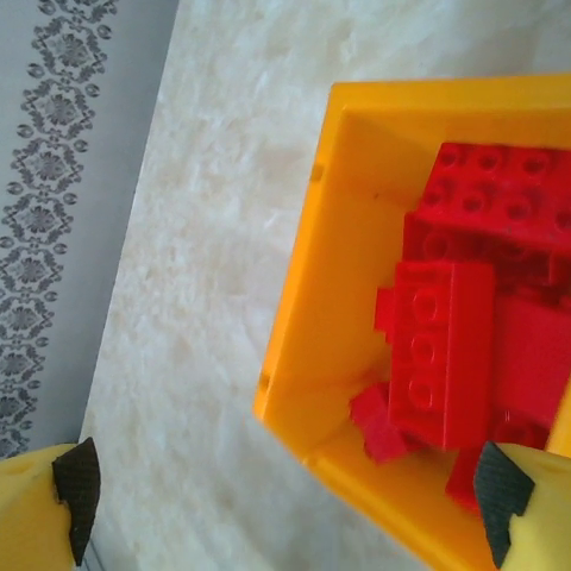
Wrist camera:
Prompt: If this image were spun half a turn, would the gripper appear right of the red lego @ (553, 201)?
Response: Yes

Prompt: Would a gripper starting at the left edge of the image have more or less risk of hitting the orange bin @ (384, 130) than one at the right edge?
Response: Less

